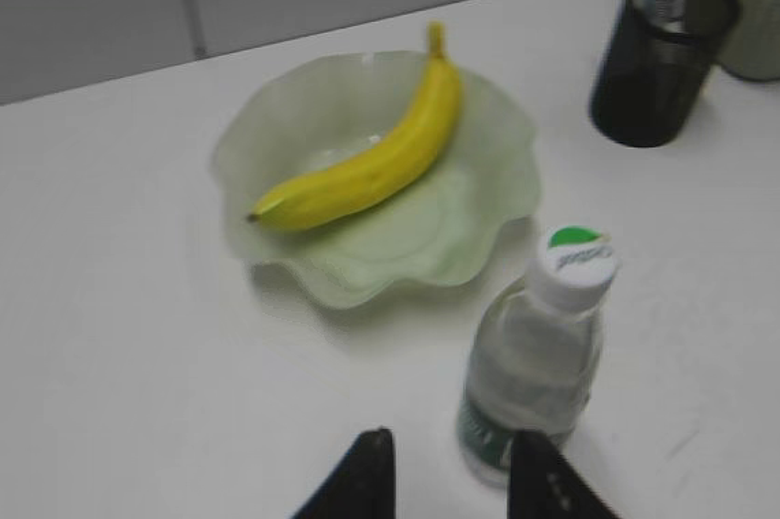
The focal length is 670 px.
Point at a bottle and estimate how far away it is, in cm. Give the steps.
Location: (536, 351)
Endpoints: (474, 339), (594, 370)
Span in pixels = sqrt((594 - 474)^2 + (370 - 339)^2) = 124 px
Actual span: about 5.4 cm
Depth = focal length * actual span / span in pixels = 670 * 5.4 / 124 = 29.2 cm
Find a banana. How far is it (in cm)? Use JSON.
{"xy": [314, 200], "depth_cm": 42.9}
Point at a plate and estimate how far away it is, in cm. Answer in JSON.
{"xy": [317, 115], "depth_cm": 49.2}
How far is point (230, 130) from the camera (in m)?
0.45
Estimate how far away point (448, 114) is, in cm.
47.8
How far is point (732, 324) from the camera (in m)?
0.43
